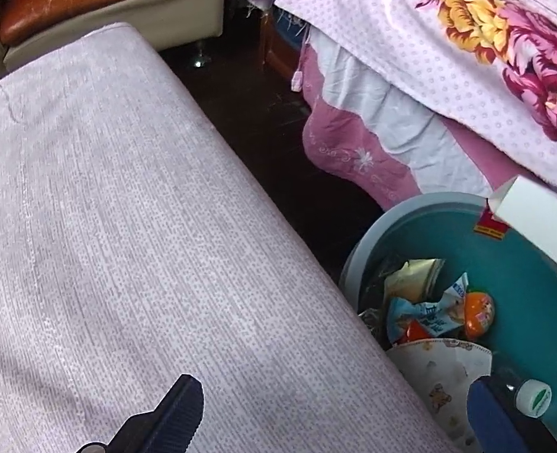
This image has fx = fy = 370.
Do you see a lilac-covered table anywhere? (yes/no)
Yes.

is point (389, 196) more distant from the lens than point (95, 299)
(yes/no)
Yes.

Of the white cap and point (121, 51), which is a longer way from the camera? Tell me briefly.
For the white cap versus point (121, 51), the deeper object is point (121, 51).

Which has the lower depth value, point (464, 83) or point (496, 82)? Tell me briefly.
Comparing point (464, 83) and point (496, 82), the smaller distance from the camera belongs to point (496, 82).

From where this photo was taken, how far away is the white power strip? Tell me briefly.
I'd need a view that shows the white power strip, and this one doesn't.

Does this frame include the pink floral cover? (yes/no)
Yes.

